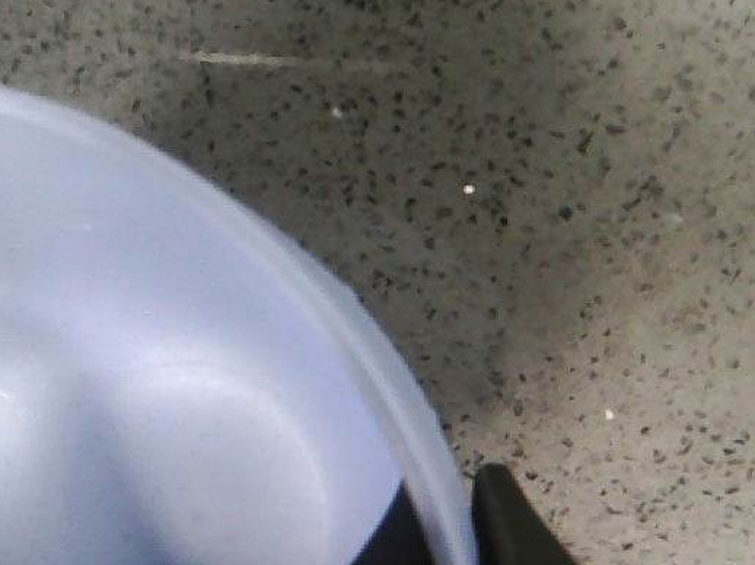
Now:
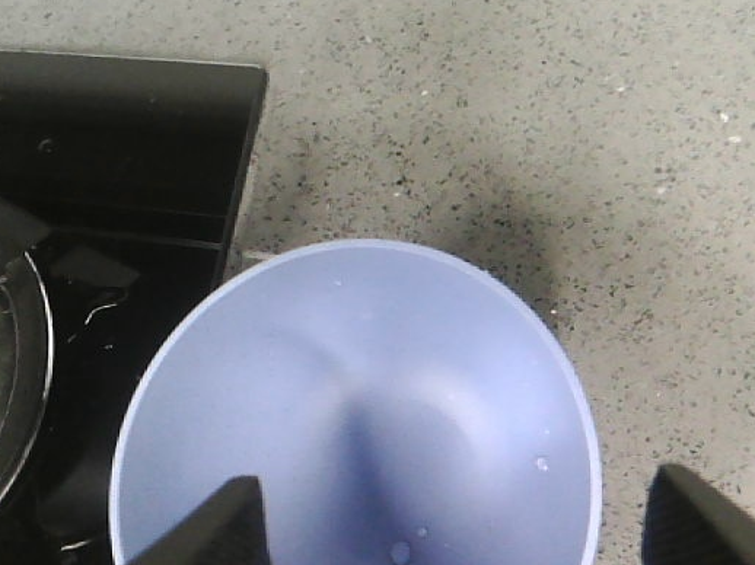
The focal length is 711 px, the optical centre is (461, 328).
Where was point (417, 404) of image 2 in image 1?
[209, 393]
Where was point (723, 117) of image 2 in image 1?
out of view
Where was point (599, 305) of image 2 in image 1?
[558, 171]
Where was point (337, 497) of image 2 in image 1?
[92, 553]
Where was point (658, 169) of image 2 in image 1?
out of view
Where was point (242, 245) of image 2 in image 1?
out of view
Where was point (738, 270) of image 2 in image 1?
out of view
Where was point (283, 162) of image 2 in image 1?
out of view
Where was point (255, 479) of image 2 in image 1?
on the gripper
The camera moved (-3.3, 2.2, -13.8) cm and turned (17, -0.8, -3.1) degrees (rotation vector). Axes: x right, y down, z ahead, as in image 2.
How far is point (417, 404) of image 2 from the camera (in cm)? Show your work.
Same point in image 1: (209, 393)
Lens distortion: small
Without the rotation = (209, 393) rotated by (-17, 0.8, 3.1) degrees = (193, 602)
Disparity in x = 193 − 417 = -224 px
Pixels from centre = 193 − 461 = -268 px
Depth = (focal length × move right − pixels from centre × move ahead) / disparity = (711 × (-3.3) − (-268) × (-13.8)) / (-224) = (-2346.3 − 3698.4) / (-224) = -6044.7 / (-224) = 27.0 cm
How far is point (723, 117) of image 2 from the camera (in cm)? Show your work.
Same point in image 1: out of view, so can't triangulate
Estimated depth ≈ 29.9 cm
